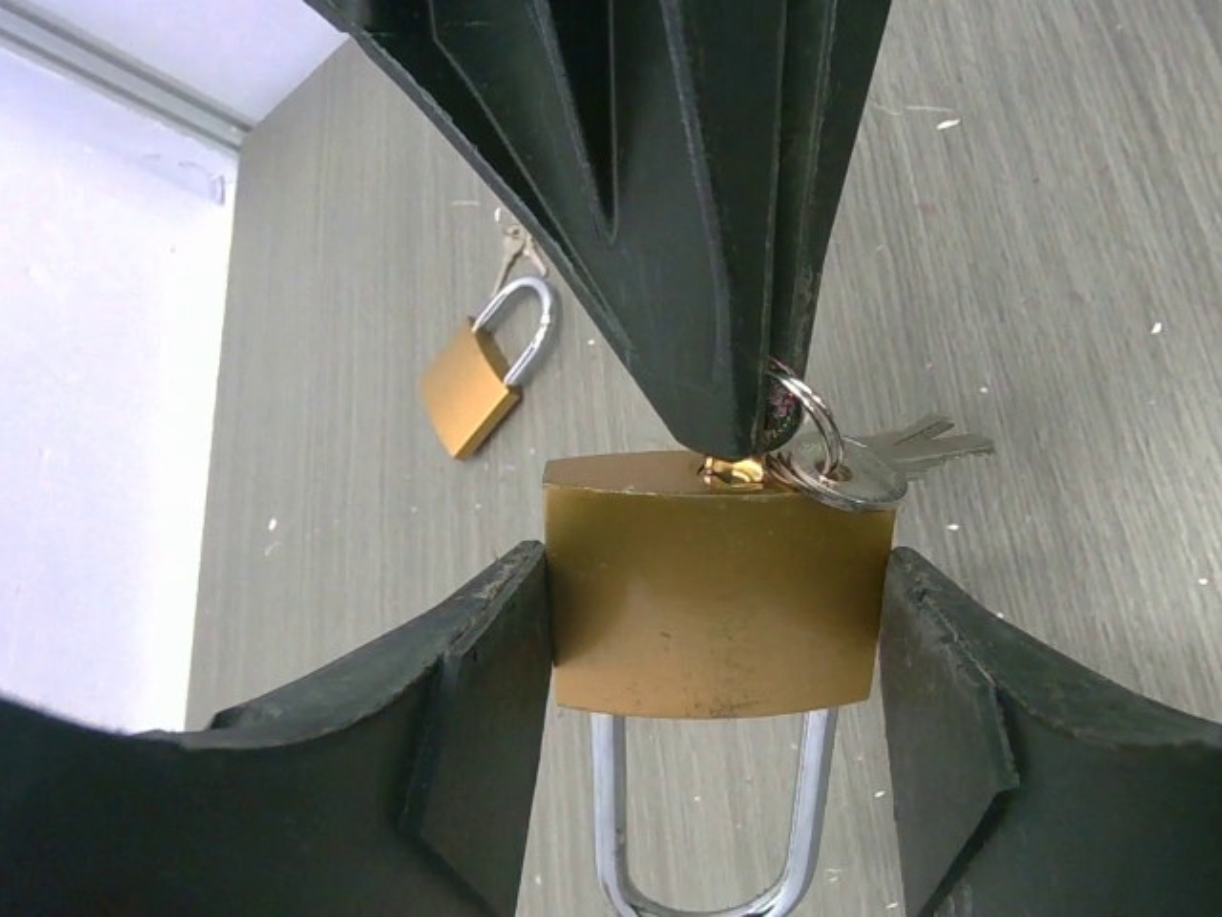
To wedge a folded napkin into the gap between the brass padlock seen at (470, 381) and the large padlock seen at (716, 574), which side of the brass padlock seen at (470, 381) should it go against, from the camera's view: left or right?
right
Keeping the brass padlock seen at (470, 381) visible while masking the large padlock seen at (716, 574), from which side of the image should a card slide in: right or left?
right
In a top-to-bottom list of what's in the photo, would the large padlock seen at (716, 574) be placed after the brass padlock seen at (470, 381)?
yes
